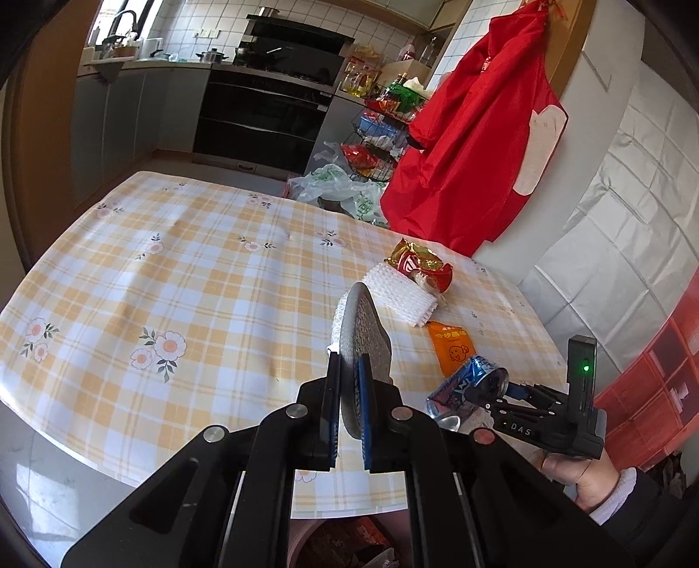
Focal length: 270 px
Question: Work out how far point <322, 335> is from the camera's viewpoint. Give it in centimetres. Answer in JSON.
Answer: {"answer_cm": 34.8}

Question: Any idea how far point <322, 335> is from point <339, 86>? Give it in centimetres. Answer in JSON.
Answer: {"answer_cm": 212.4}

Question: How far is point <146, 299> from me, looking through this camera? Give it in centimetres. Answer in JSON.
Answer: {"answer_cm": 26.8}

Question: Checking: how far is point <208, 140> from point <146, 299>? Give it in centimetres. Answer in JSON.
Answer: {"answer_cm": 184.5}

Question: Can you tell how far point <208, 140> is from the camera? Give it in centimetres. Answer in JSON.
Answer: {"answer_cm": 153.9}

